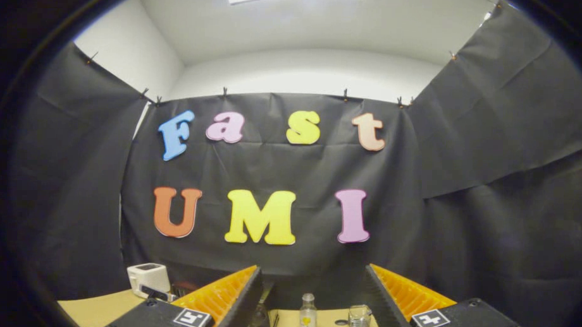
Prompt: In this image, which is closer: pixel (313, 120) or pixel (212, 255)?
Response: Pixel (212, 255) is closer.

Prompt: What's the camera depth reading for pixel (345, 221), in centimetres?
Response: Maybe 87.3 centimetres.

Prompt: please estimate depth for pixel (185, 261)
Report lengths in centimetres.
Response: I'd estimate 79.3 centimetres.

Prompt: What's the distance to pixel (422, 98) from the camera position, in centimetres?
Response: Roughly 94.1 centimetres.

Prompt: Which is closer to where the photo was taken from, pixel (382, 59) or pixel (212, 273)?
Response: Pixel (212, 273), I think.

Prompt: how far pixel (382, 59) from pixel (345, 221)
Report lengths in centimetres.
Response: About 214.5 centimetres, straight-line.

